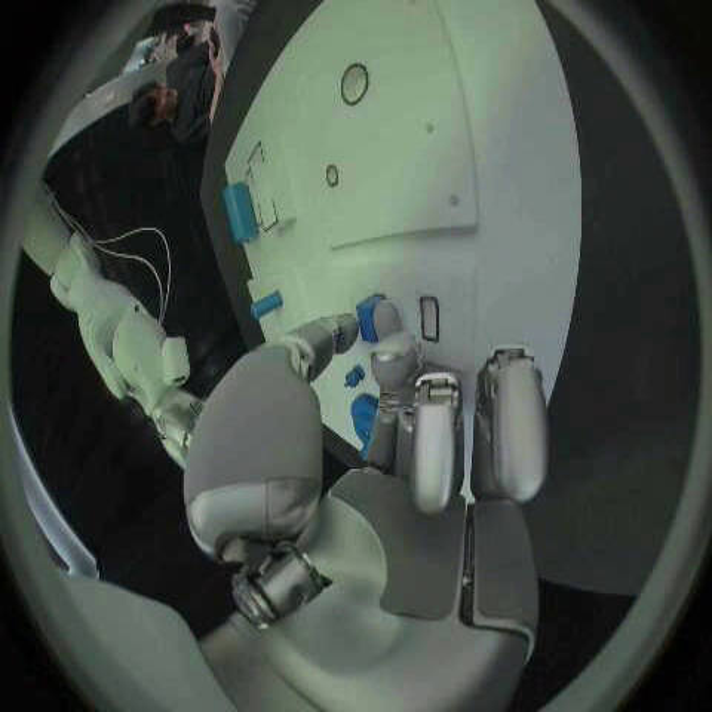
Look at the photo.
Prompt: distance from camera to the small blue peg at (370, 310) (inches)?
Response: 5.0 inches

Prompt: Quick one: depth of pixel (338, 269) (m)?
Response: 0.157 metres

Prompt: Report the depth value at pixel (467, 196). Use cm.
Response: 7.5 centimetres

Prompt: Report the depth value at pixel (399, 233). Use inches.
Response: 4.2 inches

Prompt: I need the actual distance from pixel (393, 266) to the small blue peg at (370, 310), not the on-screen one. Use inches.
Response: 1.1 inches

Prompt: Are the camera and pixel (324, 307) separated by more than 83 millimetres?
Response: yep

